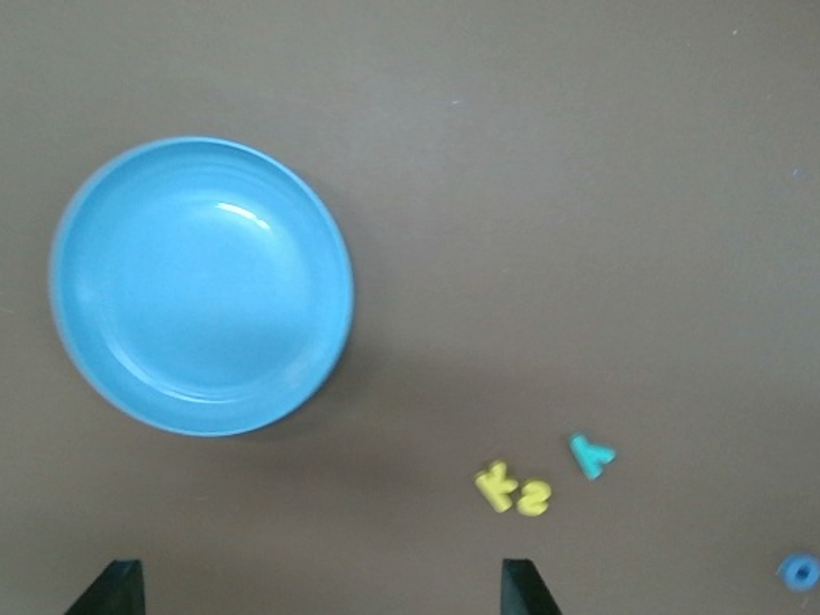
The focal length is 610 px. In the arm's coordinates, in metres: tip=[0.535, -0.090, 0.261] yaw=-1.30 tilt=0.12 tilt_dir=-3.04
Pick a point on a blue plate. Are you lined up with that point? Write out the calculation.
Blue plate: at (203, 289)
Where the gripper would land: (355, 352)
Gap right in the picture ≈ -0.103 m
Gap up in the picture ≈ 0.046 m
Picture right, in the arm's axes = (cos(yaw), sin(yaw)) = (cos(-1.30), sin(-1.30)) = (0.267, -0.964)
Picture up, in the arm's axes = (-sin(yaw), cos(yaw)) = (0.964, 0.267)
Move = gap right × picture right + gap up × picture up = -0.103 × (0.267, -0.964) + 0.046 × (0.964, 0.267) = (0.017, 0.112) m
Goal = tip + move = (0.535, -0.090) + (0.017, 0.112) = (0.552, 0.022) m
Length of the move = √(0.017² + 0.112²) = 0.113 m
Lined up (within 0.02 m)? 0.113 ≥ 0.02, so no
